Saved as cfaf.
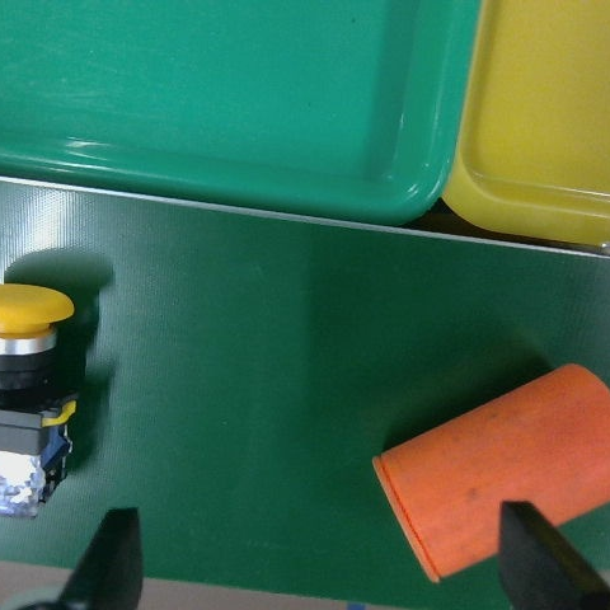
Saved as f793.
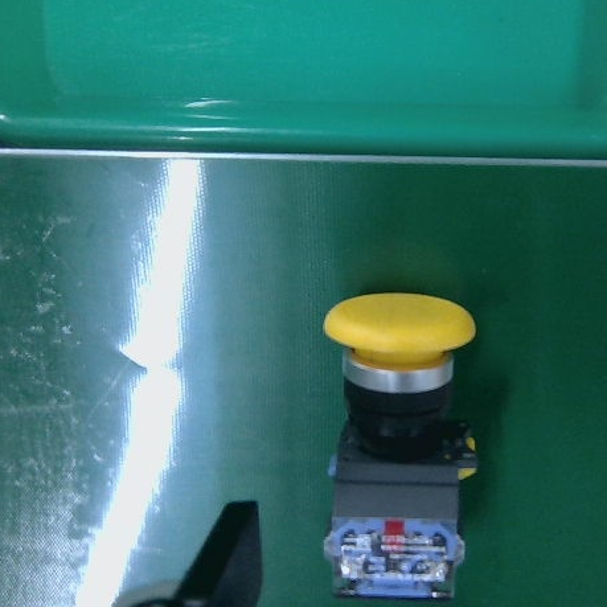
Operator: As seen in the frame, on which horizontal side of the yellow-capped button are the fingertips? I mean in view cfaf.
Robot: Right
